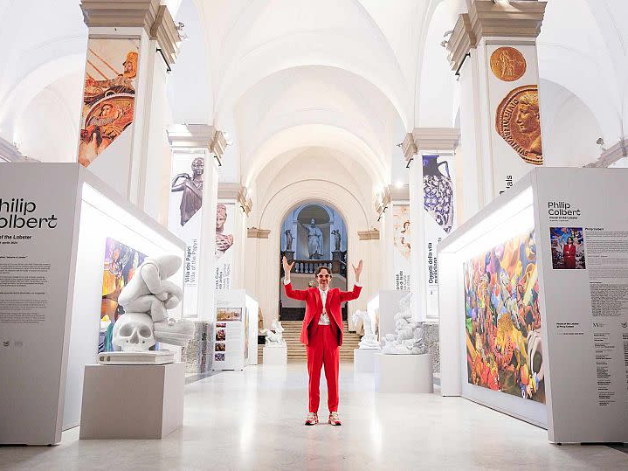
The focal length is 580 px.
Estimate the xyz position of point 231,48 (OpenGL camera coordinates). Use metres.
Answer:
(-1.98, 4.51, -13.86)

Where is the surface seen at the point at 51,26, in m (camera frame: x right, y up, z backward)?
(-6.13, 4.87, -13.34)

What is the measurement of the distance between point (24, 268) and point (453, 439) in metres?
3.80

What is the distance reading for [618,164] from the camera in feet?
45.7

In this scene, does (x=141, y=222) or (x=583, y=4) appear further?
(x=583, y=4)

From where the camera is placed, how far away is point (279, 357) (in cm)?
1863

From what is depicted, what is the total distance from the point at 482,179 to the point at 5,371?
6412mm

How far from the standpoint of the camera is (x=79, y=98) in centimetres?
1741

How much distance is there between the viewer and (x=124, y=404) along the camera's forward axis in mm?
4650

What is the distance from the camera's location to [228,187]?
19444 mm

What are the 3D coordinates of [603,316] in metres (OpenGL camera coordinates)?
(2.40, -0.67, -4.80)

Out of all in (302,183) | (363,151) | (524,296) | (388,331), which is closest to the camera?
(524,296)

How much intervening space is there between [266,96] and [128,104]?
1128 centimetres

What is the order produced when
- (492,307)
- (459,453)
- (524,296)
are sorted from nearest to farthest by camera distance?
(459,453)
(524,296)
(492,307)

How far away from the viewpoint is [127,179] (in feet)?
26.3

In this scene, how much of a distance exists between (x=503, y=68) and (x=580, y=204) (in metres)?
4.16

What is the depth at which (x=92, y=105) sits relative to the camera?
827 centimetres

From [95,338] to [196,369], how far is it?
7.11 metres

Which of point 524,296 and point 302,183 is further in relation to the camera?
point 302,183

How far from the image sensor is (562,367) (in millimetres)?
4717

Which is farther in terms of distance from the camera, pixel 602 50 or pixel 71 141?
pixel 71 141

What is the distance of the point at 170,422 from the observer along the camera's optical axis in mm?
4932

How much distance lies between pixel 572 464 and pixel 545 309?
132cm
